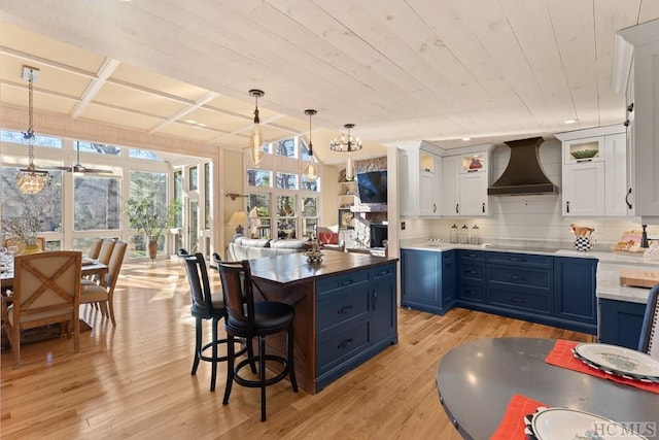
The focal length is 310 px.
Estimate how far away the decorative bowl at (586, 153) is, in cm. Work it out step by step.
Endpoints: (570, 154), (598, 152)
True size ~ 34.5 cm
Size in the image = sqrt((598 - 570)**2 + (154 - 152)**2) = 28 px
Depth = focal length * true size / size in the image = 310 * 34.5 / 28 = 382.0 cm
